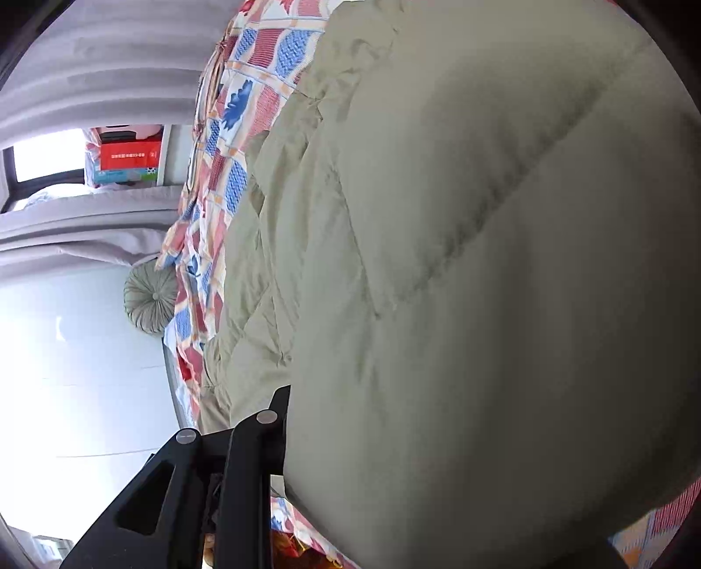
closer one (the round green cushion, the surface at (x=286, y=523)):
The surface at (x=286, y=523).
the surface at (x=165, y=425) → the surface at (x=144, y=349) length:
35 cm.
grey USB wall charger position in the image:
Not found.
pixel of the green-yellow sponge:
No green-yellow sponge visible.
distance to the surface at (x=148, y=193) minus distance to the surface at (x=226, y=132):
49 cm.
